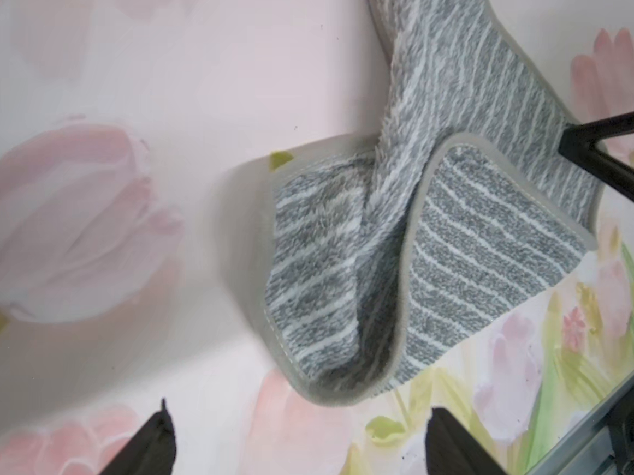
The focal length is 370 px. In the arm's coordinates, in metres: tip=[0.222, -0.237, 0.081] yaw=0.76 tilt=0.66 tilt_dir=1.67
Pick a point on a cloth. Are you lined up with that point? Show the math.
Cloth: at (429, 222)
Where the gripper would land if lowered straight down: (231, 353)
Offset right in the picture ~ 0.108 m
Offset up in the picture ~ 0.054 m
Picture right, in the arm's axes = (cos(yaw), sin(yaw)) = (cos(0.76), sin(0.76)) = (0.725, 0.689)
Picture up, in the arm's axes = (-sin(yaw), cos(yaw)) = (-0.689, 0.725)
Move = offset right * picture right + offset up * picture up = 0.108 * (0.725, 0.689) + 0.054 * (-0.689, 0.725) = (0.041, 0.114) m
New position = tip + move = (0.222, -0.237) + (0.041, 0.114) = (0.263, -0.123) m
Length of the move = sqrt(0.041**2 + 0.114**2) = 0.121 m
Lined up (within 0.02 m)? 0.121 >= 0.02, so no
